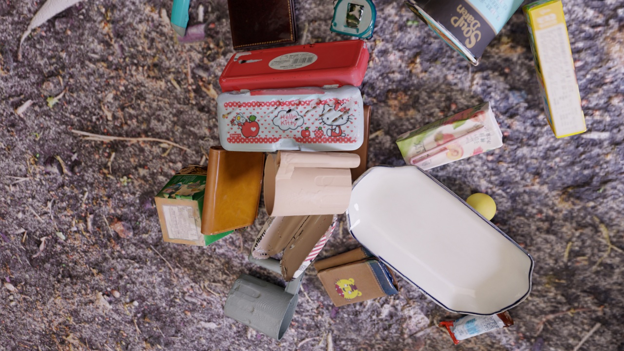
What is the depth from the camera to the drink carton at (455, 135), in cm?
57.6
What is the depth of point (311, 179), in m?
0.547
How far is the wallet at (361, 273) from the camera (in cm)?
70.9
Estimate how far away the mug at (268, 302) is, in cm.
76.2
